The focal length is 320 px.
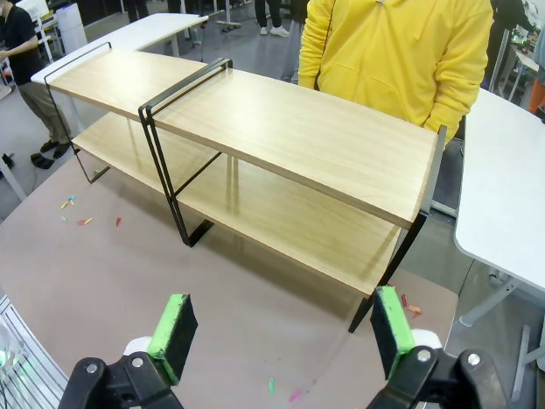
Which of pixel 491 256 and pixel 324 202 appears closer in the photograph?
pixel 324 202

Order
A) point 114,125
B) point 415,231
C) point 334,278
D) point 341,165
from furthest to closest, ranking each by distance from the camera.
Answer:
1. point 114,125
2. point 334,278
3. point 341,165
4. point 415,231

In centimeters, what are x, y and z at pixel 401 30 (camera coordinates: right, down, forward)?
(26.2, -35.5, 53.8)

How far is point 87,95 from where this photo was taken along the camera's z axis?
0.521 meters

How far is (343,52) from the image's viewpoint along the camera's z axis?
65.1 centimetres

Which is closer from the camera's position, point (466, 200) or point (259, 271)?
point (259, 271)

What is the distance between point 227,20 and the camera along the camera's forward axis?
145.92 inches

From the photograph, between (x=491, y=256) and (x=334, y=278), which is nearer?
(x=334, y=278)

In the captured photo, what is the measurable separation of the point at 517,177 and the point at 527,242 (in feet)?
0.998

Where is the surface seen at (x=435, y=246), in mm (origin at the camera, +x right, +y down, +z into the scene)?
(856, 219, 1505)

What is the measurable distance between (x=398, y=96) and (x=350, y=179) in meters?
0.380

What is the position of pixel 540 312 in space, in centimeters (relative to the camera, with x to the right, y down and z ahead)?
(144.5, 57.6, 118.8)

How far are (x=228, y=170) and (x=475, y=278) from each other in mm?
1421

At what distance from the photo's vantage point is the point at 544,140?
1.056 m

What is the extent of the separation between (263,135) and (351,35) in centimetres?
39.9

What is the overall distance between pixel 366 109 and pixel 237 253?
412 millimetres

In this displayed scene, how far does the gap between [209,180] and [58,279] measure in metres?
0.455

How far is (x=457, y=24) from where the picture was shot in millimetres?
478

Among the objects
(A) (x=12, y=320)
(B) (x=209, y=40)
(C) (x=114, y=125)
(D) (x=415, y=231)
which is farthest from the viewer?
(B) (x=209, y=40)

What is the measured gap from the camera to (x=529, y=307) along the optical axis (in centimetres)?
121.8

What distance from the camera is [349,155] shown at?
39.2 cm

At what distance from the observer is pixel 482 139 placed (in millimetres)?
1000

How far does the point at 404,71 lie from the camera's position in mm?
587
